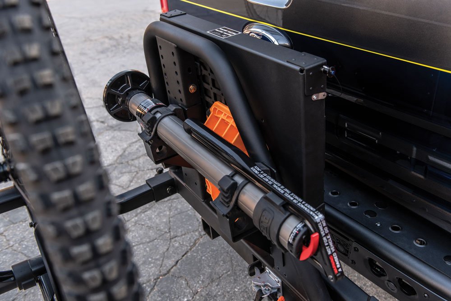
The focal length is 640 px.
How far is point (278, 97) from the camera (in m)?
1.551
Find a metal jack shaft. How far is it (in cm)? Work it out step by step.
Location: (206, 162)
Endpoints: (131, 98), (290, 233)
Size in the image = sqrt((290 - 131)**2 + (233 - 98)**2) = 209 px
Real size ~ 54.7 cm
Distance = focal length * real size / size in the image = 640 * 54.7 / 209 = 167.5 cm
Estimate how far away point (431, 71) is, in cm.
159.6
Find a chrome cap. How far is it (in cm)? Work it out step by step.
Location: (267, 34)
Endpoints: (244, 26), (291, 42)
Size in the image = sqrt((291 - 244)**2 + (42 - 26)**2) = 50 px
Real size ~ 14.8 cm
Distance = focal length * real size / size in the image = 640 * 14.8 / 50 = 189.4 cm
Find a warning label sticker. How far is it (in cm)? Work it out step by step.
Location: (223, 32)
Endpoints: (206, 31), (240, 33)
Size in the image = sqrt((240 - 206)**2 + (33 - 31)**2) = 34 px
Real size ~ 9.1 cm
Distance = focal length * real size / size in the image = 640 * 9.1 / 34 = 171.3 cm
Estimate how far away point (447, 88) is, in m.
1.590
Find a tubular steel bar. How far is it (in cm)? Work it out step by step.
Location: (219, 72)
Endpoints: (150, 24), (272, 166)
Size in the image = sqrt((272 - 150)**2 + (166 - 24)**2) = 187 px
Real size ~ 48.1 cm
Distance = focal length * real size / size in the image = 640 * 48.1 / 187 = 164.6 cm
